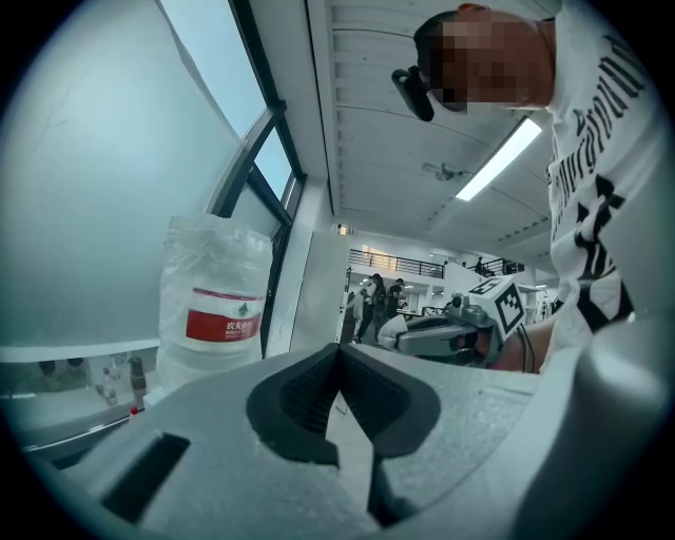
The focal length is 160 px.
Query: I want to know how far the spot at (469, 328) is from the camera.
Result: Somewhere near 0.16 m.
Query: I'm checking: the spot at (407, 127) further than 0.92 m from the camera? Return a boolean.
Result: True
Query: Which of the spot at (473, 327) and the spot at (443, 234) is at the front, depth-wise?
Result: Should be the spot at (473, 327).
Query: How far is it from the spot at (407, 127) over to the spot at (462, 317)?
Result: Best guess: 1.89 m.
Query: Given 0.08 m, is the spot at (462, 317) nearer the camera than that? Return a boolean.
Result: False
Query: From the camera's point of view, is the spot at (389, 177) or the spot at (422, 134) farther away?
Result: Looks like the spot at (389, 177).
